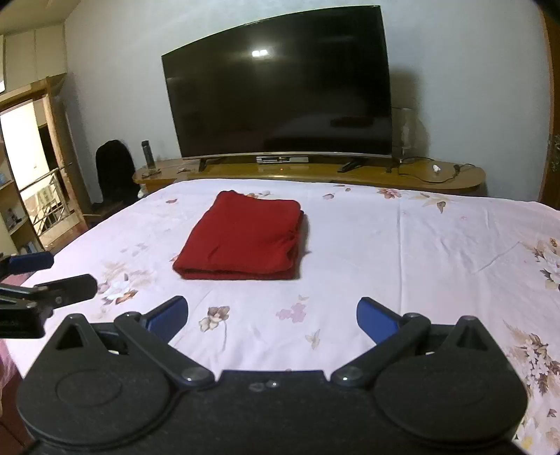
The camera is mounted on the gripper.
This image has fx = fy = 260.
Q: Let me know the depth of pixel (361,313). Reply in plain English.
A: Pixel (361,313) sits about 12.6 centimetres away.
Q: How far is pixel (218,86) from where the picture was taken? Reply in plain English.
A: I'd estimate 114.0 centimetres.
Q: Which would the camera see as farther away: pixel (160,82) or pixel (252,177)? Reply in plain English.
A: Farther: pixel (160,82)
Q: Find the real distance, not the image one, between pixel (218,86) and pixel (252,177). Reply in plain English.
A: I'd say 51.0 centimetres.
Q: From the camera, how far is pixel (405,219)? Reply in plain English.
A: Somewhere near 53.0 centimetres.
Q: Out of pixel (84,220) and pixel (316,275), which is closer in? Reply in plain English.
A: Pixel (316,275) is nearer the lens.
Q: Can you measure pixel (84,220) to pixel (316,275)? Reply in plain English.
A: Around 291.7 centimetres, point to point.
